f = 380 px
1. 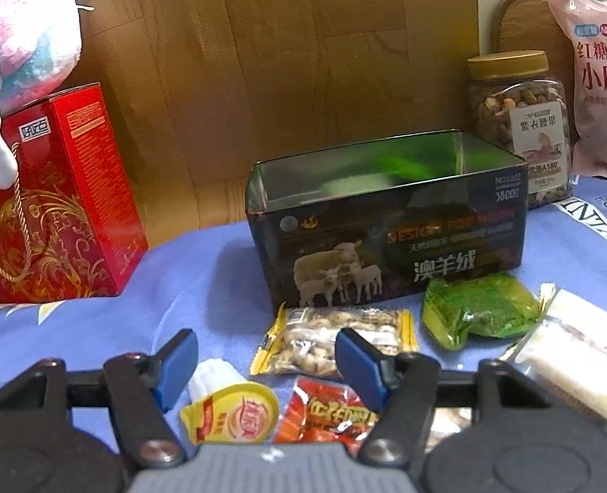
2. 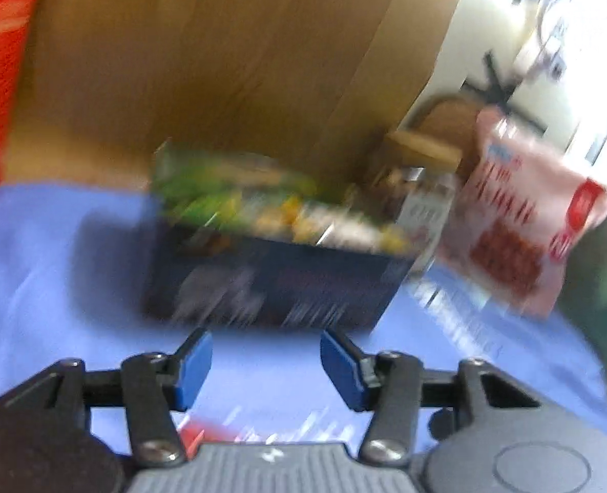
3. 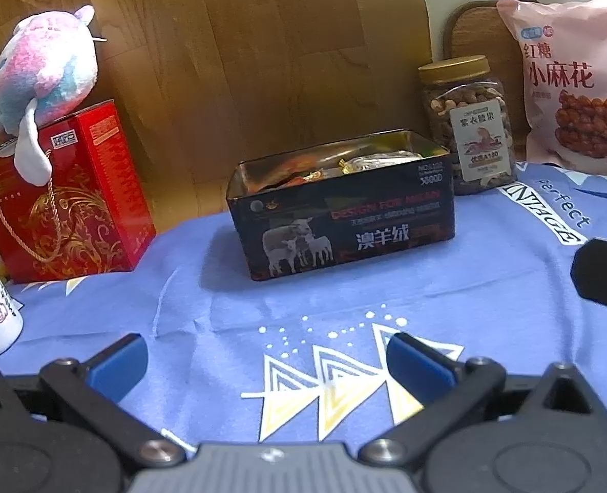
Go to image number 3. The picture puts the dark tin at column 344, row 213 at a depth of 0.33 m.
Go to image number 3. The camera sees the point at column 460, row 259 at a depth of 0.31 m.
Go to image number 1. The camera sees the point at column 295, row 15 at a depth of 0.33 m.
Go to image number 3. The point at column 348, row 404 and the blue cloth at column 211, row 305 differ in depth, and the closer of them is the point at column 348, row 404.
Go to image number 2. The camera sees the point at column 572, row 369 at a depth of 0.41 m.
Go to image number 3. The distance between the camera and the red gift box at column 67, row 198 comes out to 0.37 m.
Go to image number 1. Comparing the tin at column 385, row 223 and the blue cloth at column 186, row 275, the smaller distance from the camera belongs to the tin.
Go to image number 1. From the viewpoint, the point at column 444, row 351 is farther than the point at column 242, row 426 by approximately 0.04 m.
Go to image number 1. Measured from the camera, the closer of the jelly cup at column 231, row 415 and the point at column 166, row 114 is the jelly cup at column 231, row 415.
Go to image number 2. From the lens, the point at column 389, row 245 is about 0.29 m away.
